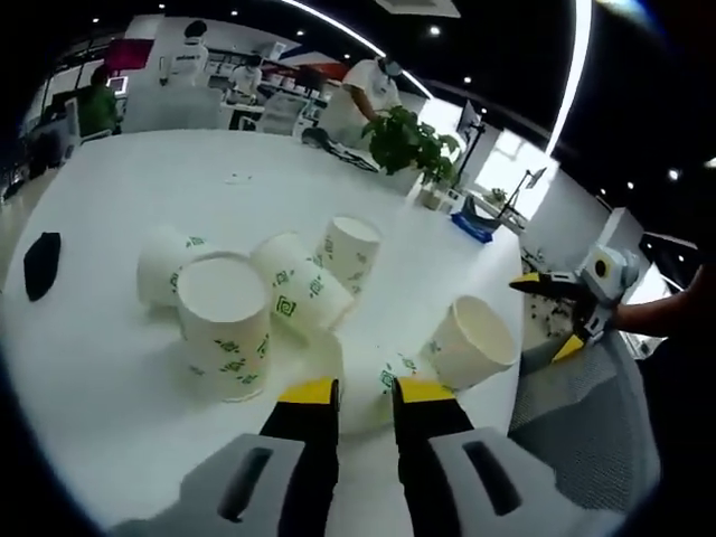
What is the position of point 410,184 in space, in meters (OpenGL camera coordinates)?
(0.174, 0.315, -0.838)

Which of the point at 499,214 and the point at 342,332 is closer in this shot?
the point at 342,332

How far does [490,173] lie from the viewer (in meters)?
4.68

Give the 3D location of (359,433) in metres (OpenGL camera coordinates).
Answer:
(-0.003, -0.127, -0.150)

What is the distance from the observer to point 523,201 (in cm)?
425.3

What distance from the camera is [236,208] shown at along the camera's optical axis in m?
0.32

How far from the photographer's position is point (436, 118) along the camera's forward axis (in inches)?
193.68

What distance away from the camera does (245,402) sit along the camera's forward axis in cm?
13.5

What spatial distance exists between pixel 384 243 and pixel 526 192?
5.43m

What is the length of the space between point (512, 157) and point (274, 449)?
19.948ft

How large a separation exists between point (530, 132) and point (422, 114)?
2.82 metres

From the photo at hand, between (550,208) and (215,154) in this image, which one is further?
(550,208)

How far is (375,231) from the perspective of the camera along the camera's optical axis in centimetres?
24.2

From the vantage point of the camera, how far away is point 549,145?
3.33 metres

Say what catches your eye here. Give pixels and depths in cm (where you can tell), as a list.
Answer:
- potted plant (404, 140): 67.9 cm
- white table (101, 380)
- tilted cup (470, 341): 14.3 cm

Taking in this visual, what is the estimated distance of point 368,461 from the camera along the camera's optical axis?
5.24 inches

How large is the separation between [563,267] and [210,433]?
234.13 inches
